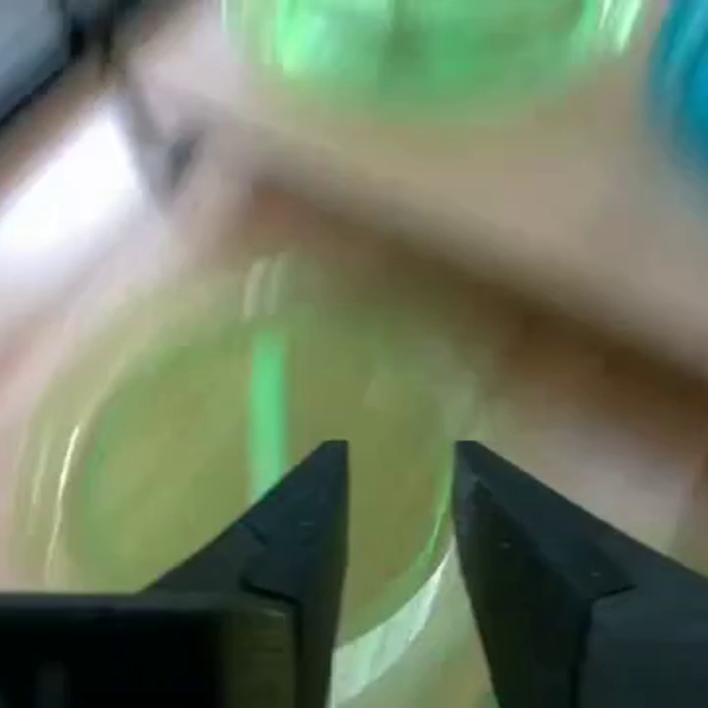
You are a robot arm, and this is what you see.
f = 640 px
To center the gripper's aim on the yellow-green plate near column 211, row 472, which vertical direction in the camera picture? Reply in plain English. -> Judging by the wrist camera, the tool tip reaches alignment with the yellow-green plate near column 211, row 472 by moving down.
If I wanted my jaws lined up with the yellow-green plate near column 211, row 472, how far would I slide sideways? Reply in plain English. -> The TCP must translate sideways to align with the yellow-green plate near column 211, row 472, by 5.7 centimetres to the left.
